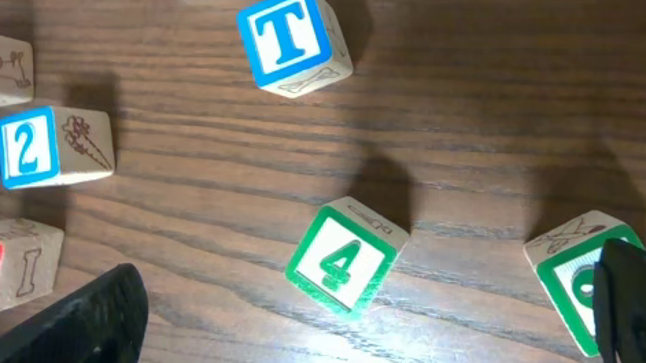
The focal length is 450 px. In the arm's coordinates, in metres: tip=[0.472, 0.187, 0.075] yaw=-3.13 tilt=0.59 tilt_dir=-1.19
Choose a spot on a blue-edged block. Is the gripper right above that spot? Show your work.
Blue-edged block: at (290, 29)
Spot straight below the gripper: (395, 256)
Error right in the image ~ -0.035 m
Error up in the image ~ 0.077 m
Image right, in the arm's axes = (cos(yaw), sin(yaw)) = (cos(-3.13), sin(-3.13)) = (-1.000, -0.012)
Image up, in the arm's axes = (-sin(yaw), cos(yaw)) = (0.012, -1.000)
Move = error right * image right + error up * image up = -0.035 * (-1.000, -0.012) + 0.077 * (0.012, -1.000) = (0.036, -0.077) m
New position = tip + move = (0.472, 0.187) + (0.036, -0.077) = (0.508, 0.110) m
Distance to move = sqrt(0.036**2 + (-0.077)**2) = 0.085 m
Lined up (within 0.02 m)? 0.085 >= 0.02, so no
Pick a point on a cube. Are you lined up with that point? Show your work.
Cube: at (344, 256)
Spot straight below the gripper: (395, 256)
Error right in the image ~ -0.016 m
Error up in the image ~ 0.000 m
Image right, in the arm's axes = (cos(yaw), sin(yaw)) = (cos(-3.13), sin(-3.13)) = (-1.000, -0.012)
Image up, in the arm's axes = (-sin(yaw), cos(yaw)) = (0.012, -1.000)
Move = error right * image right + error up * image up = -0.016 * (-1.000, -0.012) + 0.000 * (0.012, -1.000) = (0.016, 0.000) m
New position = tip + move = (0.472, 0.187) + (0.016, 0.000) = (0.488, 0.187) m
Distance to move = sqrt(0.016**2 + 0.000**2) = 0.016 m
Lined up (within 0.02 m)? 0.016 < 0.02, so yes
